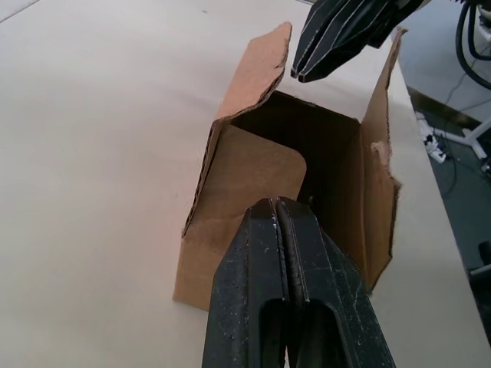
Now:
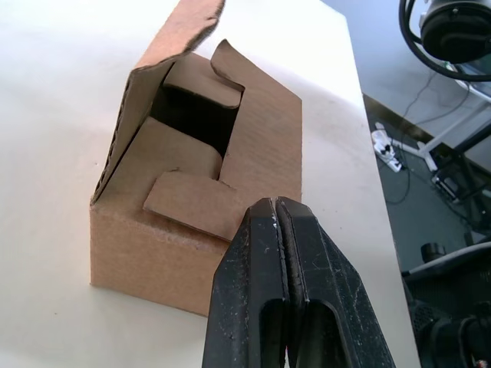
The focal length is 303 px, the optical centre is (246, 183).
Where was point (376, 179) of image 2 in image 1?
[428, 180]
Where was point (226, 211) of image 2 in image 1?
hidden
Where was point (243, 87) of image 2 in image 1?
moved
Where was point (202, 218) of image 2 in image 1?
hidden
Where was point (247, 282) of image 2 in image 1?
on the gripper
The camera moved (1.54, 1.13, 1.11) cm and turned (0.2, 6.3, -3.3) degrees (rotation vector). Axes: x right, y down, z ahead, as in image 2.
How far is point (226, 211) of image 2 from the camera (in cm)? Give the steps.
Match in image 1: hidden, so can't triangulate
Depth ≈ 9.5 cm
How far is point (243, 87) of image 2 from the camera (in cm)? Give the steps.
Match in image 1: it moved, so can't triangulate
Depth ≈ 15.0 cm
